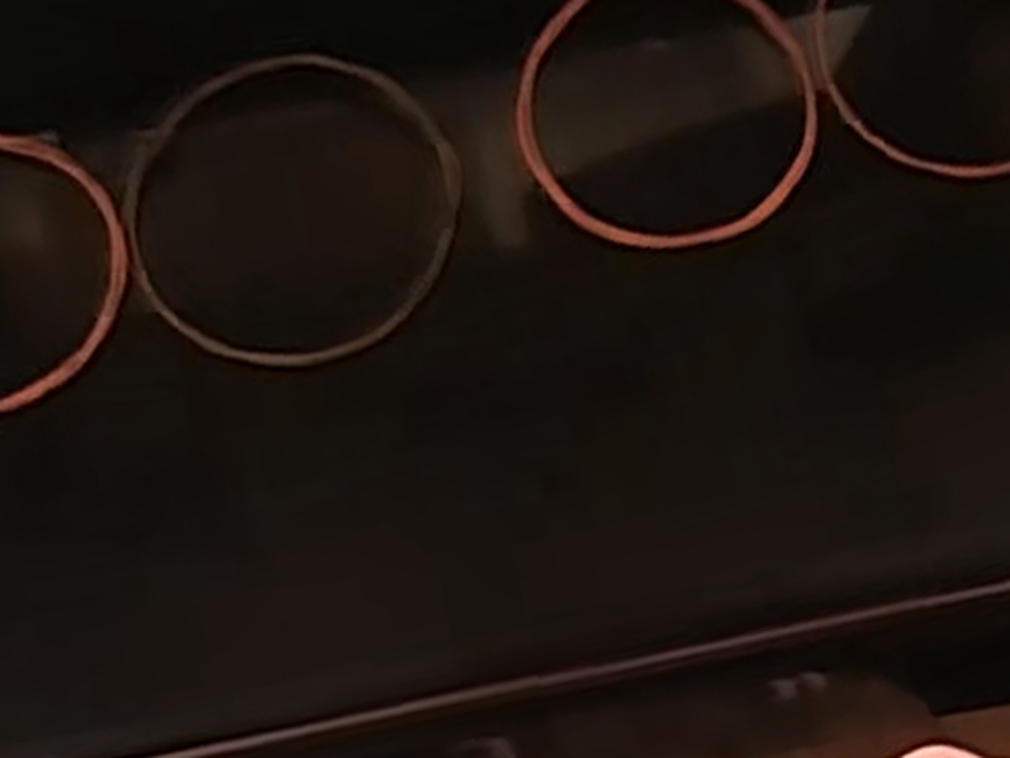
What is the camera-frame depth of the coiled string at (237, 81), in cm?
34.7
